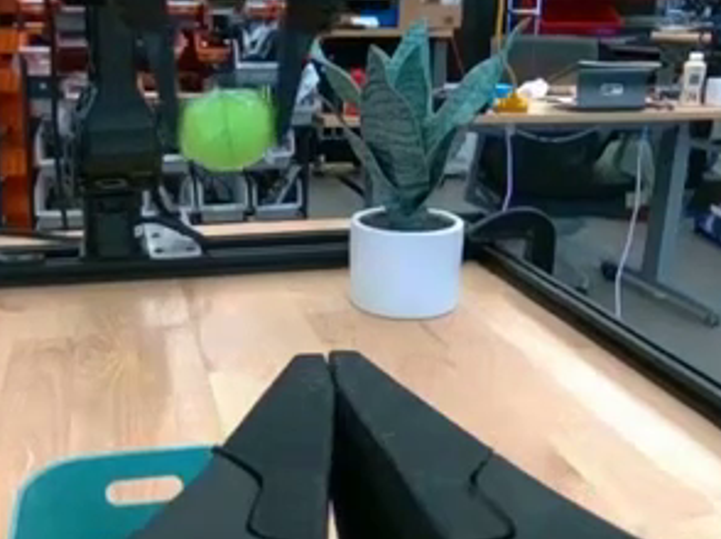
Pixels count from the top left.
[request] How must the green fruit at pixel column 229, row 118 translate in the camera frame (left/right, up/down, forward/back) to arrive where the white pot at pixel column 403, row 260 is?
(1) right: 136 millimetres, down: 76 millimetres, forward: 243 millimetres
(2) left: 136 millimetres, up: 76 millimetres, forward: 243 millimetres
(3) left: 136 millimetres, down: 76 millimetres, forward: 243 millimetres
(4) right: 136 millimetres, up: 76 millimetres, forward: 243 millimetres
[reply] (1)
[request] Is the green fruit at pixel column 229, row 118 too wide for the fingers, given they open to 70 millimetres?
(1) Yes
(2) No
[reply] (2)
